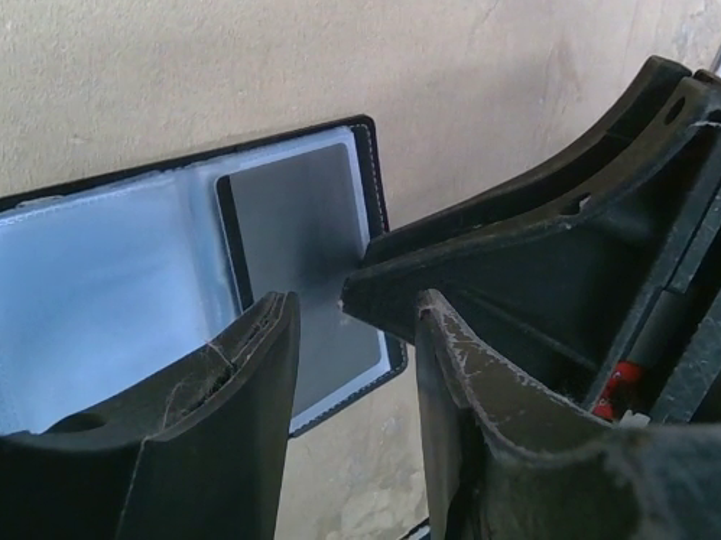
<question>which way to nudge the arm for the card holder located at [39, 293], left or right</question>
<answer>left</answer>
<question>Please estimate how far the card holder located at [39, 293] lies ahead of the gripper tips along its pointing axis. Give it in inches. Leave out the unit.</question>
<answer>0.2</answer>
